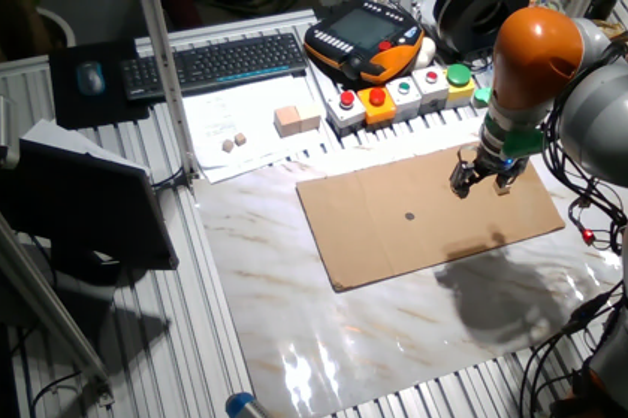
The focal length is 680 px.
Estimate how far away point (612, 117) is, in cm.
83.3
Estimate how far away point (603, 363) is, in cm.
93.1
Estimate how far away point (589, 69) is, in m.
1.013
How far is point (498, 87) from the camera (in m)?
1.043
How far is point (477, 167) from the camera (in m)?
1.239
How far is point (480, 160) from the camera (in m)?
1.223
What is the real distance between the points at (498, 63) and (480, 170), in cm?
27.0
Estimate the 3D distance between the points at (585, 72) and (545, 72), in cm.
8.2
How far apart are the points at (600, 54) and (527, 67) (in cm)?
12.3
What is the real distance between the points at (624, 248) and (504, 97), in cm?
36.9
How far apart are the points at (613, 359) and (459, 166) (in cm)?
48.0
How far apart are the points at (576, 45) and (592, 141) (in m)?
0.198
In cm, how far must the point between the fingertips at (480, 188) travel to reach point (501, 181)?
4.4
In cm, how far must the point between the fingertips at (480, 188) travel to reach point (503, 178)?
4.8
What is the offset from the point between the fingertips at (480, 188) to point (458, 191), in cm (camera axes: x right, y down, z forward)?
-4.8, 1.0, -3.2
